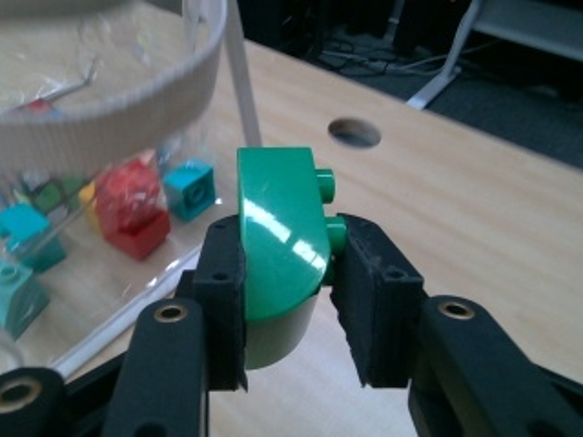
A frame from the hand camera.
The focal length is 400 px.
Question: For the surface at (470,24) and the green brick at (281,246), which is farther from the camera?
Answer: surface at (470,24)

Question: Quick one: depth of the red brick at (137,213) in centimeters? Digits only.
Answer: 23.4

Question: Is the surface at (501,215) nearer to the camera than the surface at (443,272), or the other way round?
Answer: surface at (443,272)

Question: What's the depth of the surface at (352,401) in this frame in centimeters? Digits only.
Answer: 20.9

